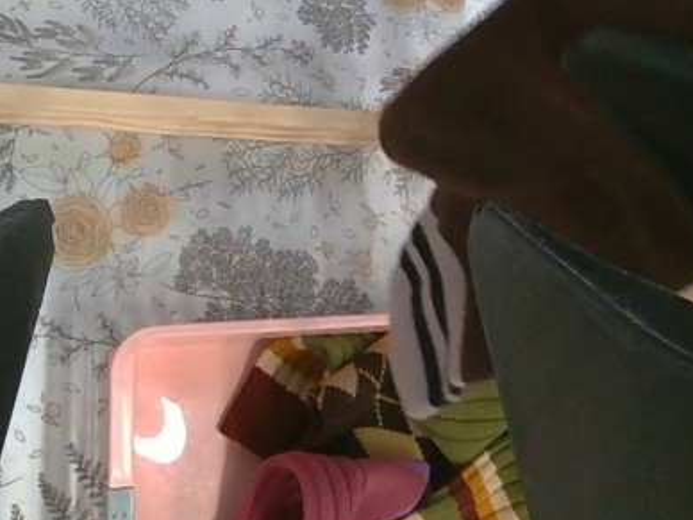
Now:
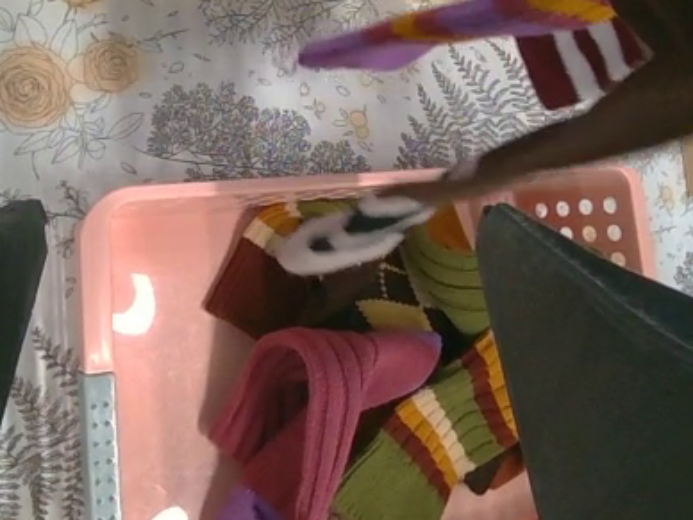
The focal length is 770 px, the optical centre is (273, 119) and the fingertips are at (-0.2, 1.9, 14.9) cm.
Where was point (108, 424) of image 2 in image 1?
out of view
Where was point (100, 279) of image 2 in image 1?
[127, 402]
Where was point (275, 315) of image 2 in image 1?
[281, 438]
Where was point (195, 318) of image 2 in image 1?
[210, 439]
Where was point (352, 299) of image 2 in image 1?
[349, 426]
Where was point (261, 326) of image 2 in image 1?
[269, 448]
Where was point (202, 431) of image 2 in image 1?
out of view
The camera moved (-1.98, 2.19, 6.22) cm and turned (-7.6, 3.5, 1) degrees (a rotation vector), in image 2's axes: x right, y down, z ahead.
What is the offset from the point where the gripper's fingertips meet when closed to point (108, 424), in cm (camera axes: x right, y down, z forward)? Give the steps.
Match in image 1: out of view, so can't triangulate
Estimated depth ≈ 26.9 cm
Right of the camera = (x - centre x) × depth / focal length = (108 - 273) × 26.9 / 770 = -5.8 cm
Down from the camera = (y - centre y) × depth / focal length = (424 - 119) × 26.9 / 770 = 10.7 cm
Offset = (right, down, depth) - fingertips = (-5.8, 10.7, 26.9) - (-0.2, 1.9, 14.9) = (-5.6, 8.8, 12.0) cm
Would closing now pinch that exact spot? no
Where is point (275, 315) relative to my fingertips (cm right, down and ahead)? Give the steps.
Match in image 1: (281, 438)
Lens distortion: small
Without the rotation = (281, 438) rotated by (7.6, -3.5, -1) degrees = (239, 324)
Parallax in x = 239 - 275 = -36 px
Pixels from centre = 239 - 273 = -34 px
Depth = (focal length × move right - pixels from centre × move ahead) / parallax = (770 × (-1.98) - (-34) × 6.22) / (-36) = (-1524.6 - (-211.48)) / (-36) = -1313.12 / (-36) = 36.5 cm
Right of the camera = (x - centre x) × depth / focal length = (275 - 273) × 36.5 / 770 = 0.1 cm
Down from the camera = (y - centre y) × depth / focal length = (315 - 119) × 36.5 / 770 = 9.3 cm
Offset = (right, down, depth) - fingertips = (0.1, 9.3, 36.5) - (-0.2, 1.9, 14.9) = (0.3, 7.4, 21.6) cm
Would closing now pinch that exact spot? no
